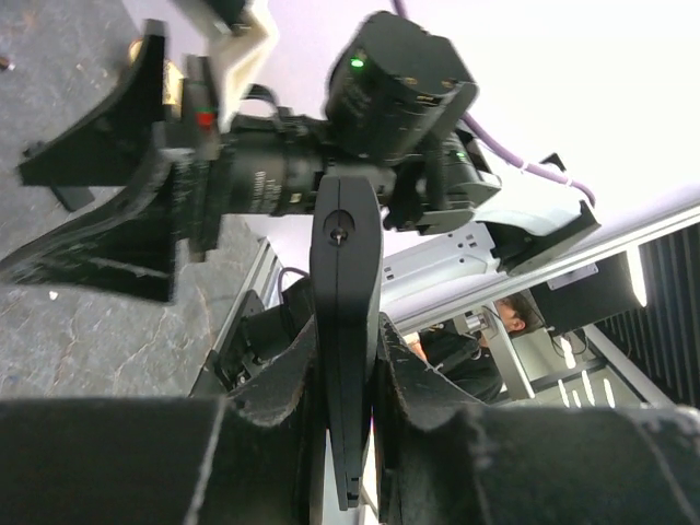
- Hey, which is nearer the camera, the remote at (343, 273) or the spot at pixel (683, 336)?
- the remote at (343, 273)
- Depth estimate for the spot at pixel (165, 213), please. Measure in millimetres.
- 195 mm
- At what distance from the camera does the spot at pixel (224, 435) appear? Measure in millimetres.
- 38 mm
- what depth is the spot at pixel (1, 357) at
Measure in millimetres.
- 257 mm
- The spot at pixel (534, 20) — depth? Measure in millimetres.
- 701 mm
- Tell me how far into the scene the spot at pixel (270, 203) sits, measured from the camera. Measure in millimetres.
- 239 mm
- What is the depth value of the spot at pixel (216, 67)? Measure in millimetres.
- 185 mm
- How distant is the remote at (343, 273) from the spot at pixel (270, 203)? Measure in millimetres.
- 172 mm
